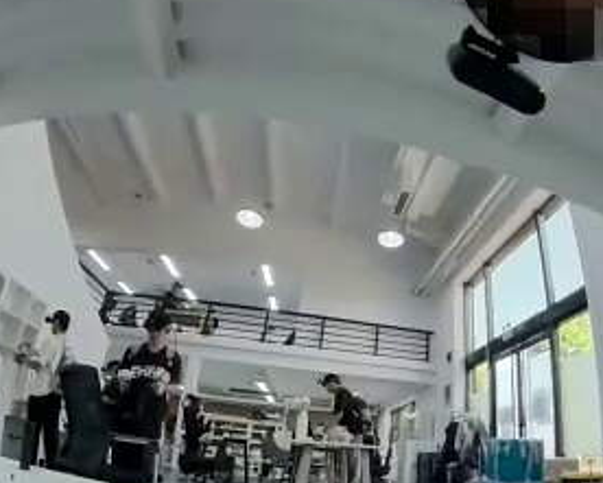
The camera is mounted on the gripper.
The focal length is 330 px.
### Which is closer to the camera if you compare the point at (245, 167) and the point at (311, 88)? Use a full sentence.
In this photo, of the point at (245, 167) and the point at (311, 88), the one closer to the camera is the point at (311, 88).

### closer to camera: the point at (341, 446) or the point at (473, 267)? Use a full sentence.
Comparing the point at (341, 446) with the point at (473, 267), the nearer to the camera is the point at (341, 446).

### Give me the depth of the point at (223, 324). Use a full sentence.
In camera coordinates, the point at (223, 324) has a depth of 7.32 m.

